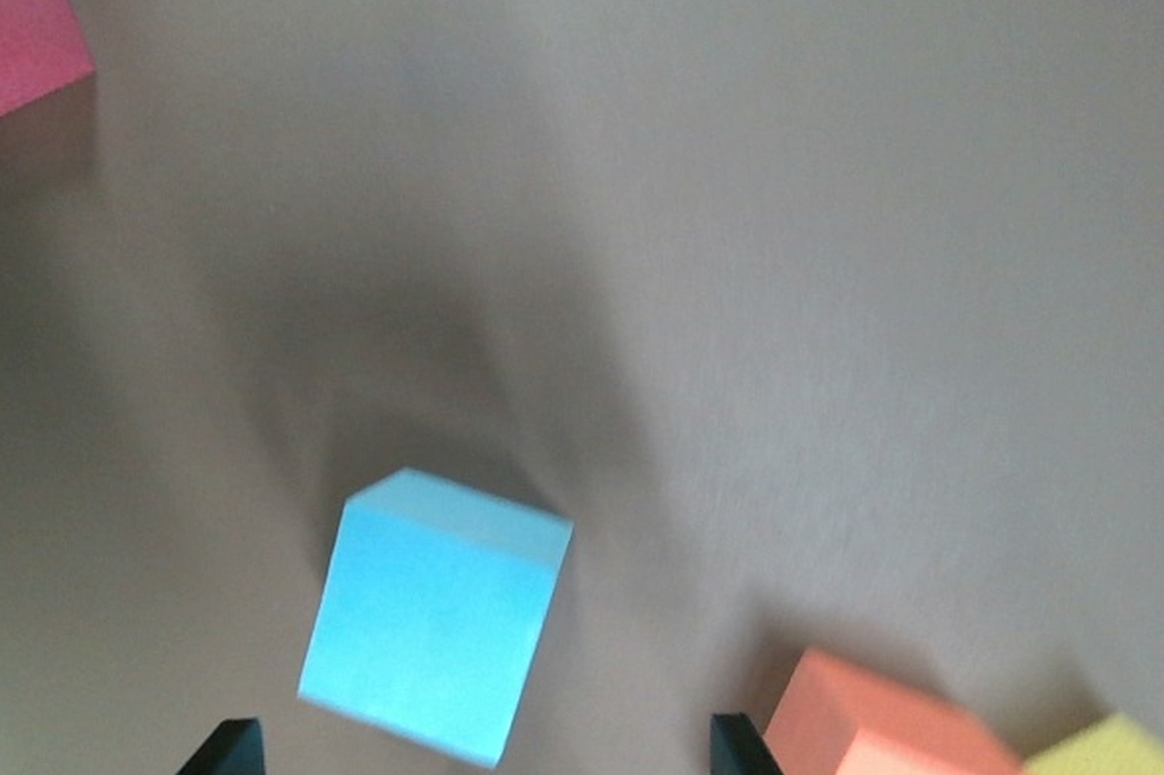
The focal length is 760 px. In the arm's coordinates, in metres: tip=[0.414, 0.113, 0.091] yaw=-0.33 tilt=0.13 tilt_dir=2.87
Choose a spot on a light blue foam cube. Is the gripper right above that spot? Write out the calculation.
Light blue foam cube: at (441, 579)
Going straight down, the gripper lands at: (516, 653)
Error right in the image ≈ -0.021 m
Error up in the image ≈ 0.020 m
Image right, in the arm's axes = (cos(yaw), sin(yaw)) = (cos(-0.33), sin(-0.33)) = (0.946, -0.324)
Image up, in the arm's axes = (-sin(yaw), cos(yaw)) = (0.324, 0.946)
Move = error right × image right + error up × image up = -0.021 × (0.946, -0.324) + 0.020 × (0.324, 0.946) = (-0.013, 0.026) m
Target = tip + move = (0.414, 0.113) + (-0.013, 0.026) = (0.401, 0.139) m
Length of the move = √((-0.013)² + 0.026²) = 0.029 m
Lined up (within 0.02 m)? 0.029 ≥ 0.02, so no
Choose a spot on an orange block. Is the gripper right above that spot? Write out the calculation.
Orange block: at (856, 740)
Going straight down, the gripper lands at: (516, 653)
Error right in the image ≈ 0.090 m
Error up in the image ≈ -0.022 m
Image right, in the arm's axes = (cos(yaw), sin(yaw)) = (cos(-0.33), sin(-0.33)) = (0.946, -0.324)
Image up, in the arm's axes = (-sin(yaw), cos(yaw)) = (0.324, 0.946)
Move = error right × image right + error up × image up = 0.090 × (0.946, -0.324) + (-0.022) × (0.324, 0.946) = (0.078, -0.050) m
Target = tip + move = (0.414, 0.113) + (0.078, -0.050) = (0.492, 0.063) m
Length of the move = √(0.078² + (-0.050)²) = 0.093 m
Lined up (within 0.02 m)? 0.093 ≥ 0.02, so no
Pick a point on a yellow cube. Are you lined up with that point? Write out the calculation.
Yellow cube: at (1105, 772)
Going straight down, the gripper lands at: (516, 653)
Error right in the image ≈ 0.175 m
Error up in the image ≈ -0.049 m
Image right, in the arm's axes = (cos(yaw), sin(yaw)) = (cos(-0.33), sin(-0.33)) = (0.946, -0.324)
Image up, in the arm's axes = (-sin(yaw), cos(yaw)) = (0.324, 0.946)
Move = error right × image right + error up × image up = 0.175 × (0.946, -0.324) + (-0.049) × (0.324, 0.946) = (0.150, -0.103) m
Target = tip + move = (0.414, 0.113) + (0.150, -0.103) = (0.564, 0.010) m
Length of the move = √(0.150² + (-0.103)²) = 0.182 m
Lined up (within 0.02 m)? 0.182 ≥ 0.02, so no
